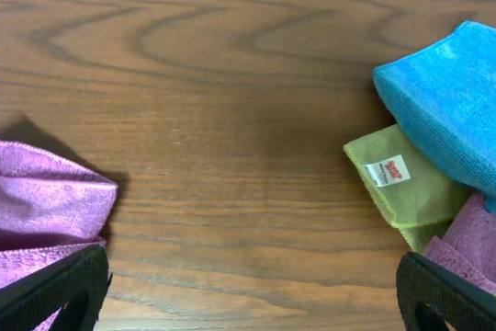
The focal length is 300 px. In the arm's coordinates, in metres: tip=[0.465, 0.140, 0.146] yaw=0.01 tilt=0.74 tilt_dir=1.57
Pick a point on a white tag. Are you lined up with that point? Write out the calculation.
White tag: pixel (387, 171)
Going straight down, the gripper lands at: (248, 265)
Gap right in the picture: about 0.113 m
Gap up in the picture: about 0.074 m
Picture right, in the arm's axes = (cos(yaw), sin(yaw)) = (cos(0.01), sin(0.01)) = (1.000, 0.010)
Picture up, in the arm's axes = (-sin(yaw), cos(yaw)) = (-0.010, 1.000)
Move = gap right * picture right + gap up * picture up = 0.113 * (1.000, 0.010) + 0.074 * (-0.010, 1.000) = (0.112, 0.075) m
Goal = tip + move = (0.465, 0.140) + (0.112, 0.075) = (0.577, 0.215) m
Distance to move = sqrt(0.112^2 + 0.075^2) = 0.135 m
Lined up (within 0.02 m)? 0.135 >= 0.02, so no
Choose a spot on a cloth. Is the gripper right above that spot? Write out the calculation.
Cloth: pixel (420, 202)
Going straight down, the gripper lands at: (248, 265)
Gap right in the picture: about 0.138 m
Gap up in the picture: about 0.049 m
Picture right, in the arm's axes = (cos(yaw), sin(yaw)) = (cos(0.01), sin(0.01)) = (1.000, 0.010)
Picture up, in the arm's axes = (-sin(yaw), cos(yaw)) = (-0.010, 1.000)
Move = gap right * picture right + gap up * picture up = 0.138 * (1.000, 0.010) + 0.049 * (-0.010, 1.000) = (0.138, 0.050) m
Goal = tip + move = (0.465, 0.140) + (0.138, 0.050) = (0.603, 0.190) m
Distance to move = sqrt(0.138^2 + 0.050^2) = 0.147 m
Lined up (within 0.02 m)? 0.147 >= 0.02, so no
